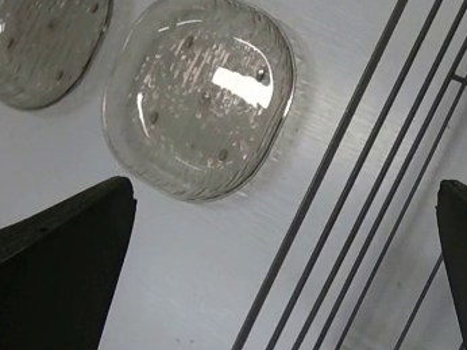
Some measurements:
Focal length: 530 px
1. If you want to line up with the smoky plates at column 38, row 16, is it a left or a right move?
left
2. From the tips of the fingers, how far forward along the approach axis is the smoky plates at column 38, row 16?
roughly 0.275 meters
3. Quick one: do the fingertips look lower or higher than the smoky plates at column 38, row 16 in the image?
lower
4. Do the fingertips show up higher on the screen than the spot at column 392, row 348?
yes
